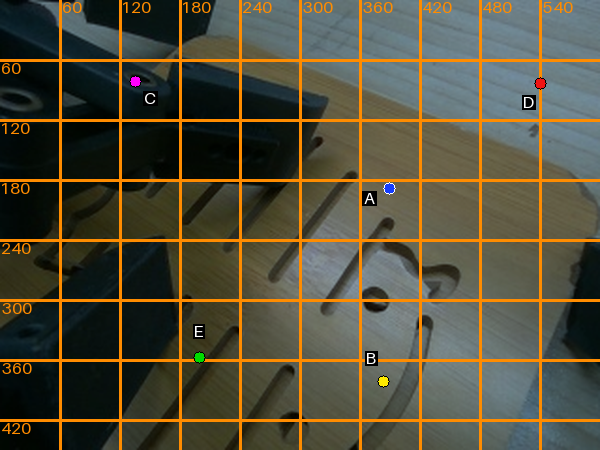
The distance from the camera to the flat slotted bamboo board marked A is 10.2 cm.
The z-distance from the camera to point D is 12.6 cm.
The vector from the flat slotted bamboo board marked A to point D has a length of 7.1 cm.
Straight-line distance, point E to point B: 3.9 cm.
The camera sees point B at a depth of 8.4 cm.
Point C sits 6.4 cm from the camera.
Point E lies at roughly 8.8 cm from the camera.
